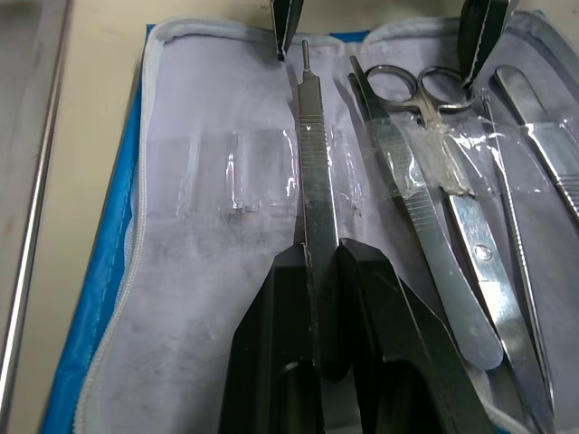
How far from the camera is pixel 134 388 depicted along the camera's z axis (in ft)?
0.274

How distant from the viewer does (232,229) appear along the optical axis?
0.105 m

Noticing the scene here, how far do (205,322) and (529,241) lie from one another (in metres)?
0.097

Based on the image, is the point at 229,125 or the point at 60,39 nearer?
the point at 229,125

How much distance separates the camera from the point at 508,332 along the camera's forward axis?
0.303ft

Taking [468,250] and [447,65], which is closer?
[468,250]

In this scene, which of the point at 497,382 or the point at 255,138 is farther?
the point at 255,138

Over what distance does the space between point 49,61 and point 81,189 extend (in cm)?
9.3

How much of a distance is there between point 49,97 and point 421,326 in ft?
0.582

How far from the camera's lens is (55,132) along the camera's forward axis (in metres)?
0.143

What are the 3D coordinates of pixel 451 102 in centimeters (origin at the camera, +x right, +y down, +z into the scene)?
(6.3, -4.4, 14.0)

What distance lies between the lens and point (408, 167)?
122 millimetres

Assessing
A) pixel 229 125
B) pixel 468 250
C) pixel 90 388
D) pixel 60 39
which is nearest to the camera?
pixel 90 388

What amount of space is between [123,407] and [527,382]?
0.096 meters

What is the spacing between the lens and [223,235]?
10.4cm

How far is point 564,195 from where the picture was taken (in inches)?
4.47

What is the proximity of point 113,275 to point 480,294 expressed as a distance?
0.337 ft

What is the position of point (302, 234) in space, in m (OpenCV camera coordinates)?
(0.003, 0.006, 0.106)

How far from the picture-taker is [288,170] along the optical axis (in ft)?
0.387

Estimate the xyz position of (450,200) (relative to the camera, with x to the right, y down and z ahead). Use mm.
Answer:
(51, -5, 114)

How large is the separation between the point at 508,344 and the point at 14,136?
0.193 m

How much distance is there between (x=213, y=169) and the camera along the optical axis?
0.382ft

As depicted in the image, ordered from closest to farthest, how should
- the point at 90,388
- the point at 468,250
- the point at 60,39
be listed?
the point at 90,388 < the point at 468,250 < the point at 60,39
